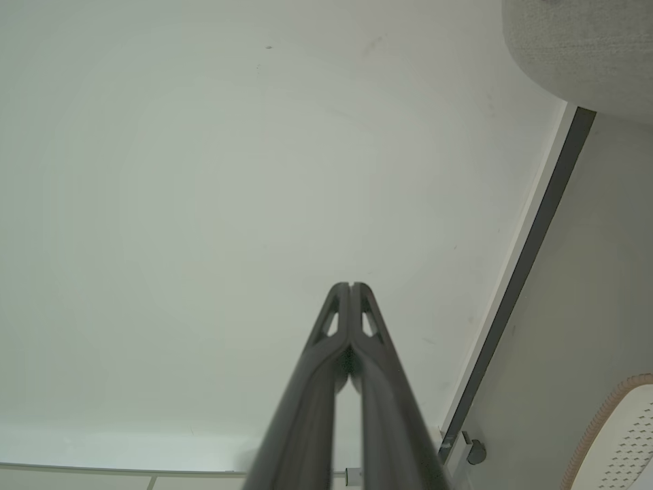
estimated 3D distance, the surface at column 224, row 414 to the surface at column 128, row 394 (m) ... 0.26
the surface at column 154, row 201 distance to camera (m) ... 0.66
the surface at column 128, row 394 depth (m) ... 0.90
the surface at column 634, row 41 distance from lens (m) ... 0.18
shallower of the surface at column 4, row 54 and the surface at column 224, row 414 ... surface at column 4, row 54
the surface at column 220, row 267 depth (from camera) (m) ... 0.73
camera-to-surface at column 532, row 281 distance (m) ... 0.72
